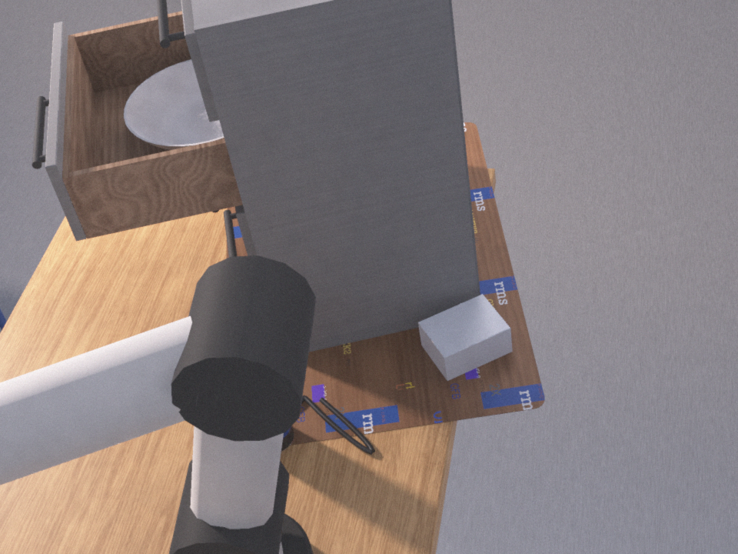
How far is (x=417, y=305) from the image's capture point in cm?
141.7

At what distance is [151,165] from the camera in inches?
48.24

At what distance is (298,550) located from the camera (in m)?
1.19

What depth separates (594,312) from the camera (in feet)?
8.51

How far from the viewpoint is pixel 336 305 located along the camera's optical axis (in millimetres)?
1393

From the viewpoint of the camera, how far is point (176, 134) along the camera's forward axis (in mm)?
1387

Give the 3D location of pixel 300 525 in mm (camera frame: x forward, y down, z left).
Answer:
(1215, 265, 73)

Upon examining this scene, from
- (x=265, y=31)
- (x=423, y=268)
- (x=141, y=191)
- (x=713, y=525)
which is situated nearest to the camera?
(x=265, y=31)

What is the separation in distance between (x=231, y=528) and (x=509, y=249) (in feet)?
5.91

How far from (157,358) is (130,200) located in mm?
376

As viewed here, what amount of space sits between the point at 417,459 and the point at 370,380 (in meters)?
0.14

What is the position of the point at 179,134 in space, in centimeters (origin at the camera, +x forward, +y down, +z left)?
(138.7, -17.4, 23.1)

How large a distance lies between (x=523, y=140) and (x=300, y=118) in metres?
1.96

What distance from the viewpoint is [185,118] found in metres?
1.41

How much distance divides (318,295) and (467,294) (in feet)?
0.62

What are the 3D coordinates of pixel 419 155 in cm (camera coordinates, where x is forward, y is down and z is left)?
(126.2, -13.4, -5.6)

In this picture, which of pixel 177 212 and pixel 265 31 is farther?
pixel 177 212

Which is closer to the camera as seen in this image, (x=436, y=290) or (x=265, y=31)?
(x=265, y=31)

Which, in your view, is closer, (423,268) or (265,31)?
(265,31)

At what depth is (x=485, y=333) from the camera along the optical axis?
136.1 cm

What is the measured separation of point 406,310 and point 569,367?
1147 millimetres

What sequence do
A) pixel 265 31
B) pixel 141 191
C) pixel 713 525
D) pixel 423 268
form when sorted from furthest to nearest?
pixel 713 525
pixel 423 268
pixel 141 191
pixel 265 31

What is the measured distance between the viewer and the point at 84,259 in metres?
1.63
